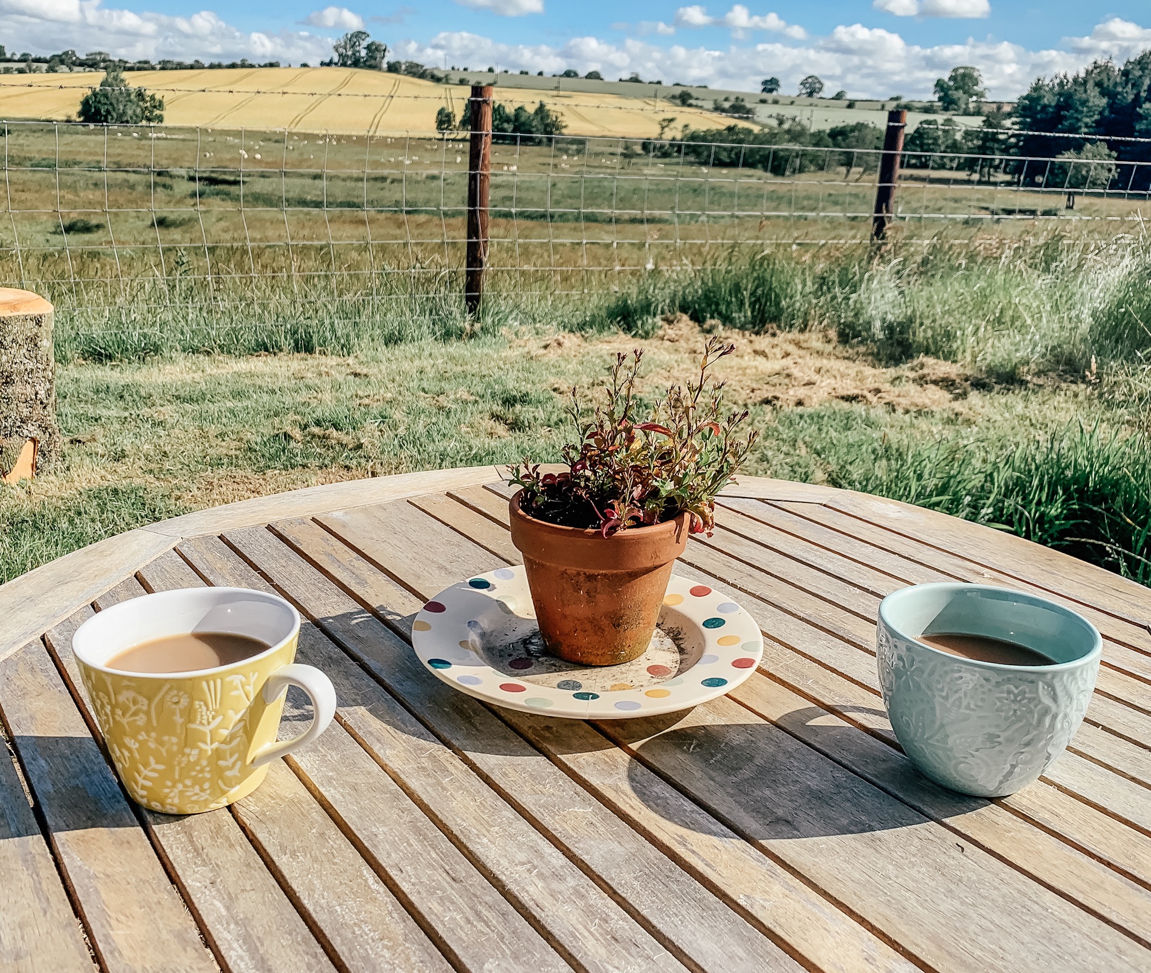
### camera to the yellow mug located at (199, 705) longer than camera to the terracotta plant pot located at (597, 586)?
no

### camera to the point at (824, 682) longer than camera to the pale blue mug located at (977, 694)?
yes

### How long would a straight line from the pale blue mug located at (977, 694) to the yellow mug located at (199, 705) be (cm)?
36.9

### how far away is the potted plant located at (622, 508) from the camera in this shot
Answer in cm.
84.4

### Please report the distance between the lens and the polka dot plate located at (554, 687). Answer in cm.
83.8

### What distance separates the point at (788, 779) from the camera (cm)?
78.0

